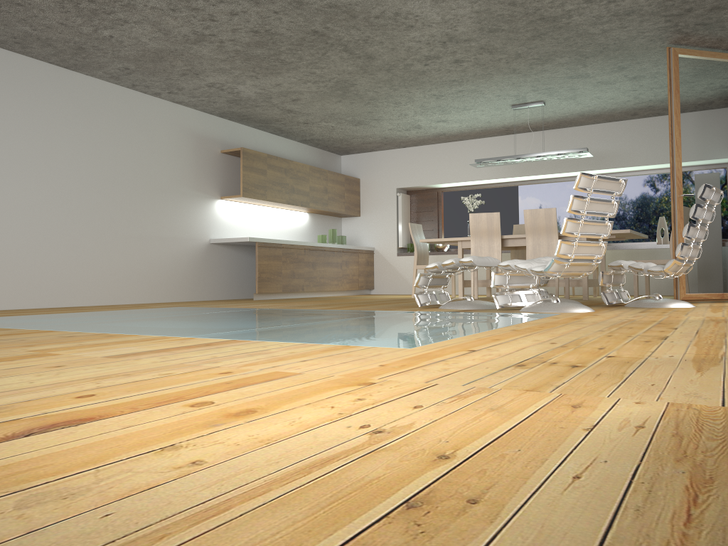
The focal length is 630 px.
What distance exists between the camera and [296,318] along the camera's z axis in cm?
406

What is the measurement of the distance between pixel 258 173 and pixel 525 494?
811 cm

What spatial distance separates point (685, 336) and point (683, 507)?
7.12 feet

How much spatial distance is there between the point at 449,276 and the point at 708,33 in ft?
10.6

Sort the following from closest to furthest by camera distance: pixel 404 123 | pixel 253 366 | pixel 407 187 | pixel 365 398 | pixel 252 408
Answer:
1. pixel 252 408
2. pixel 365 398
3. pixel 253 366
4. pixel 404 123
5. pixel 407 187

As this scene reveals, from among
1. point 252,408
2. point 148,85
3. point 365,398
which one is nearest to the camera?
point 252,408

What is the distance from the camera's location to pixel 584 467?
82cm

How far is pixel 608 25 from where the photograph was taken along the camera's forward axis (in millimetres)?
5502

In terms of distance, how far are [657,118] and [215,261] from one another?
6309mm

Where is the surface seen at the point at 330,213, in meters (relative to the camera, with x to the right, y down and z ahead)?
(-0.55, -0.67, 10.39)

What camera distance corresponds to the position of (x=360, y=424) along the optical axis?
108 cm

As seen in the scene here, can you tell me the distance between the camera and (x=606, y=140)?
8.96 metres

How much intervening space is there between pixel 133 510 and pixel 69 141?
661cm

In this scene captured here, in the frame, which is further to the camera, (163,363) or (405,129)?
(405,129)

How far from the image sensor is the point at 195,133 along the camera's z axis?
8058 mm

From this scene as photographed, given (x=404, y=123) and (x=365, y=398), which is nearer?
(x=365, y=398)

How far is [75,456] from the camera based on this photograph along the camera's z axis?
0.90 m

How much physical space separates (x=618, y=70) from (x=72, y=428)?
22.5 ft

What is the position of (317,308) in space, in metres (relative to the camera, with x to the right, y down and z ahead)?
(-0.40, 0.48, 5.47)

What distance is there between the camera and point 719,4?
5.11 m

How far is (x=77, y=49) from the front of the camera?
234 inches

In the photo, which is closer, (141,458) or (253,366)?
(141,458)

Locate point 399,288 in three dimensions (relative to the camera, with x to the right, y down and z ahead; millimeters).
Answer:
(599, 582, 10506)
